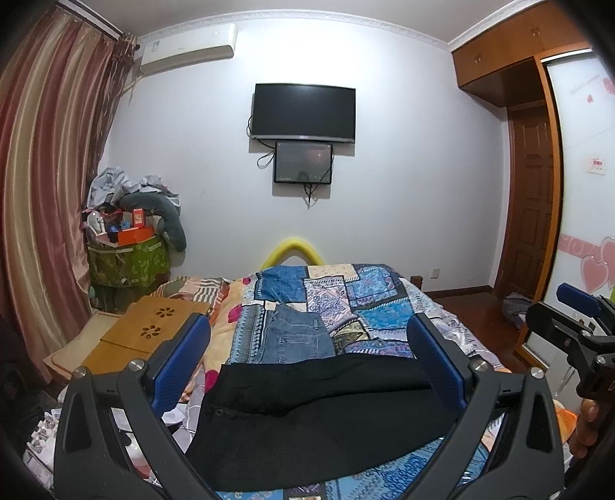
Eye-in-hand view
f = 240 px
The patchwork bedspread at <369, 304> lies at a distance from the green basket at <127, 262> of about 1.48 m.
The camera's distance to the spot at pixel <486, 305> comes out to 1.81 m.
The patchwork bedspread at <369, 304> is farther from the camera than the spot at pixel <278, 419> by 0.56 m.
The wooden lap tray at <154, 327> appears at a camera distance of 0.67 m.
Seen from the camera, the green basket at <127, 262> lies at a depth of 1.22 m.
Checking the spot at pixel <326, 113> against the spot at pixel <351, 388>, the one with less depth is the spot at pixel <351, 388>.
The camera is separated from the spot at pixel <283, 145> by 1.53 m.
